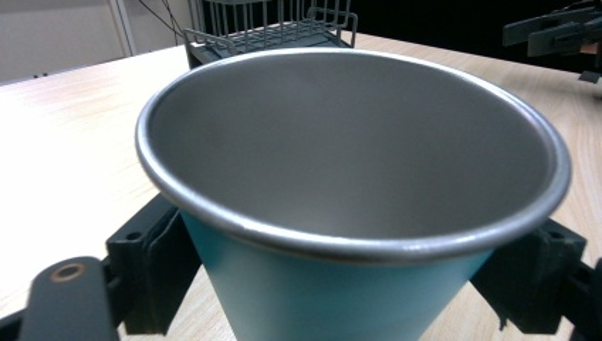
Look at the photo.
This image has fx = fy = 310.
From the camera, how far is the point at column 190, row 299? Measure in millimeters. 147
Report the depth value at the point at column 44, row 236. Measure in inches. 6.9
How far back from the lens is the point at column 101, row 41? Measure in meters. 1.430
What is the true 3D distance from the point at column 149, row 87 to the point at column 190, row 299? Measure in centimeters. 29.8
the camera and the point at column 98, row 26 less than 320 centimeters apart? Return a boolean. true
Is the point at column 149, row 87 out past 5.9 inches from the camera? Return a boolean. true
